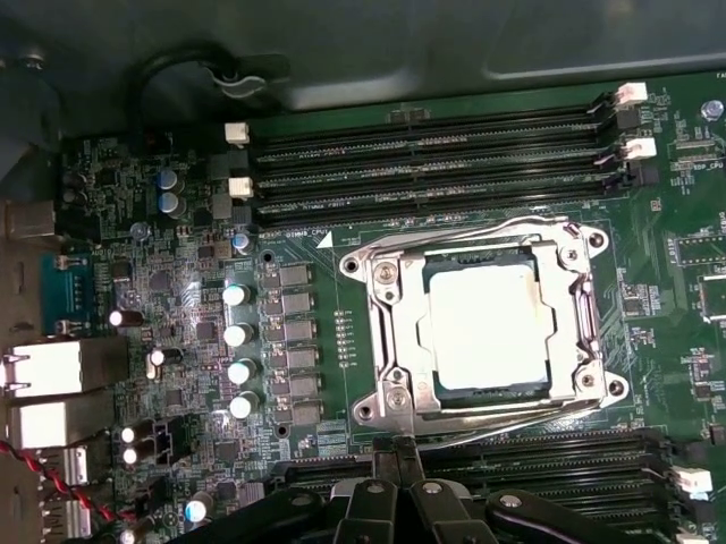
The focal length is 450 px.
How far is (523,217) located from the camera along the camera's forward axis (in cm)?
17.0

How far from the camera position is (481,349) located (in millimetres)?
161

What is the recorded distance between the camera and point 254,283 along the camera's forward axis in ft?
0.568

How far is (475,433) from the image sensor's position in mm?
165

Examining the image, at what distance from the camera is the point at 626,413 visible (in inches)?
6.52

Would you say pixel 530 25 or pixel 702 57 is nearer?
pixel 530 25

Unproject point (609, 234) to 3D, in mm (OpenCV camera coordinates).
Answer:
(95, -17, 171)

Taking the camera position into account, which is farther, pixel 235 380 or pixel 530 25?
pixel 235 380

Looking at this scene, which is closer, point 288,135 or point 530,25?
point 530,25

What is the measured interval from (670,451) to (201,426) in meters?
0.168

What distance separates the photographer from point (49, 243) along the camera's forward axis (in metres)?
0.162

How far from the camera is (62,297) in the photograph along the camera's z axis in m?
0.170

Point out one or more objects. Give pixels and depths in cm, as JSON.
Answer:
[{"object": "cpu cover", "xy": [573, 264], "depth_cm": 16.5}]

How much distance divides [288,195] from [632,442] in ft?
0.514

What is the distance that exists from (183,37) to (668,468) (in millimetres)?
212

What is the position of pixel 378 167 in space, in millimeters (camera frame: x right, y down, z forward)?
(6, -43, 174)

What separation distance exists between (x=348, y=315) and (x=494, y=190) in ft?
0.241

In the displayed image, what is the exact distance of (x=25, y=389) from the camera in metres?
0.144
